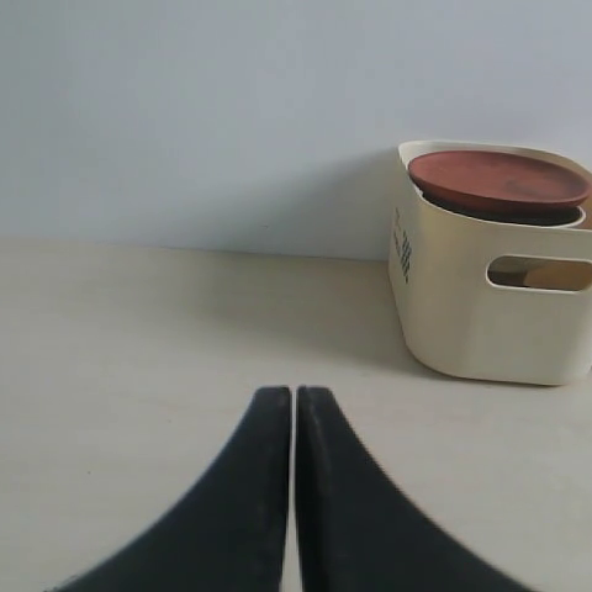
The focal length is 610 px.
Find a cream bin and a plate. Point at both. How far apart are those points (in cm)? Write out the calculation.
Cream bin: at (518, 295), depth ≈ 44.7 cm
Plate: at (500, 179), depth ≈ 50.0 cm
Offset across the image ≈ 9.3 cm
Depth offset = 50.0 − 44.7 = 5.3 cm
Total distance = √(offset across the image² + depth offset²) = √(9.3² + 5.3²) = 10.7 cm
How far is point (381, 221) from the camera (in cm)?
64.1
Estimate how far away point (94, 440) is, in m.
0.40
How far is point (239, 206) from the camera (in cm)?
63.3
